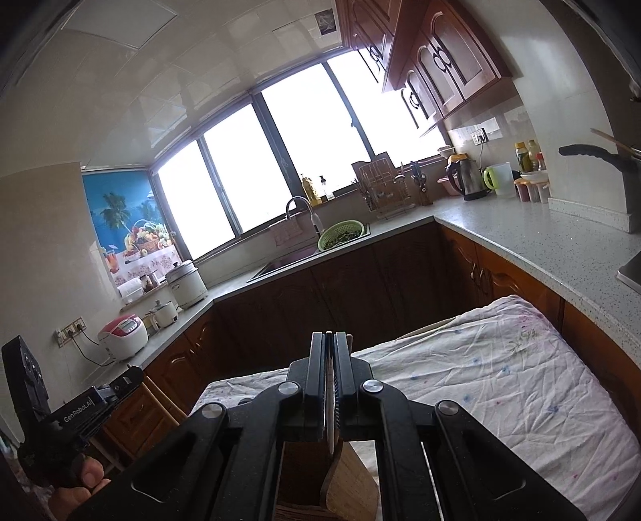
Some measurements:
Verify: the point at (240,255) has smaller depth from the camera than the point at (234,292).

no

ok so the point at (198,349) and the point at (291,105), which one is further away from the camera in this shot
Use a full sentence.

For the point at (198,349) versus the point at (291,105), the deeper object is the point at (291,105).

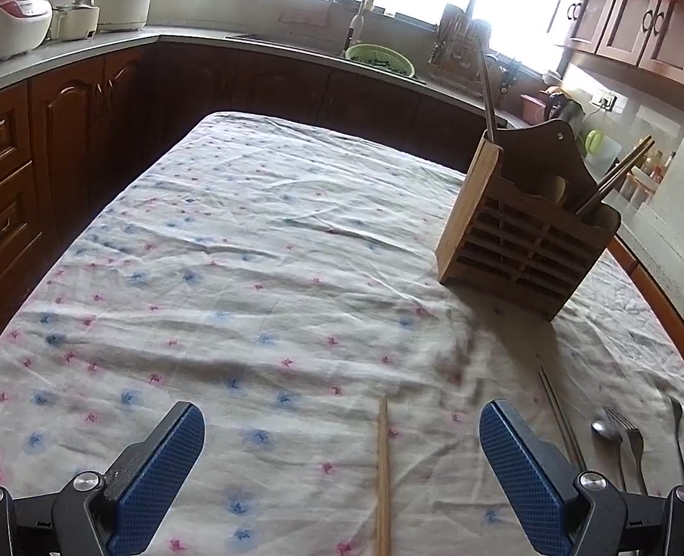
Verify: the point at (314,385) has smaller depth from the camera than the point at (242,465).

no

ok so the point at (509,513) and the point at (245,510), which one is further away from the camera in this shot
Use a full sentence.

For the point at (509,513) versus the point at (245,510), the deeper object is the point at (509,513).

